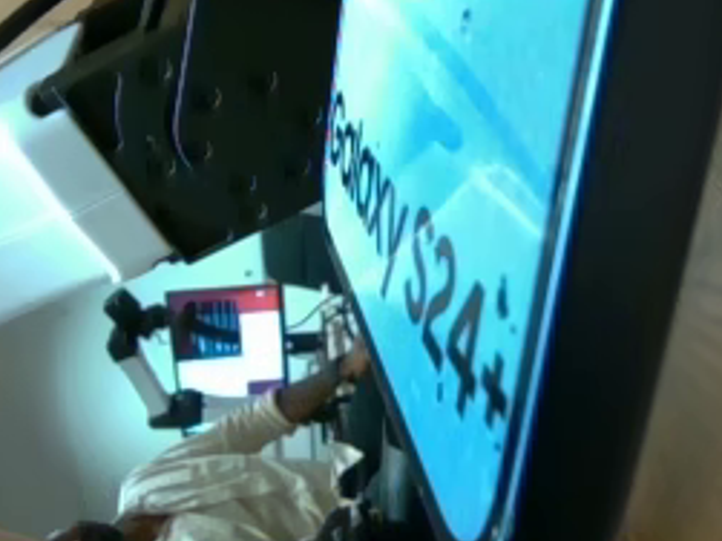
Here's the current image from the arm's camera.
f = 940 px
Operator: If you stretched a string from the screen near (490, 47) straight to the point at (476, 528), how long would it be? (Unit: cm) Roughly is fine. Tell me briefly.
Robot: Roughly 3 cm in a straight line.
Operator: If you stretched a string from the point at (179, 67) straight to the point at (133, 162), how long would it be? (Unit: cm) Roughly is fine. Tell me briefly.
Robot: Roughly 3 cm in a straight line.
Operator: If you stretched a string from the point at (657, 297) straight to the point at (30, 223), how long would it be? (Unit: cm) Roughly is fine. Tell me briefly.
Robot: Roughly 22 cm in a straight line.
Operator: If you stretched a string from the point at (217, 99) straight to the point at (467, 539), how long would it be? (Unit: cm) Roughly is fine. Tell me briefly.
Robot: Roughly 17 cm in a straight line.
Operator: Camera distance of the screen near (490, 47)? (Unit: cm) Roughly is fine. Tell me briefly.
Robot: Close to 6 cm.
Operator: Please identify which of the point at (476, 528) and the point at (30, 223) is nearest the camera. Answer in a sentence.
Robot: The point at (476, 528) is nearer the lens.
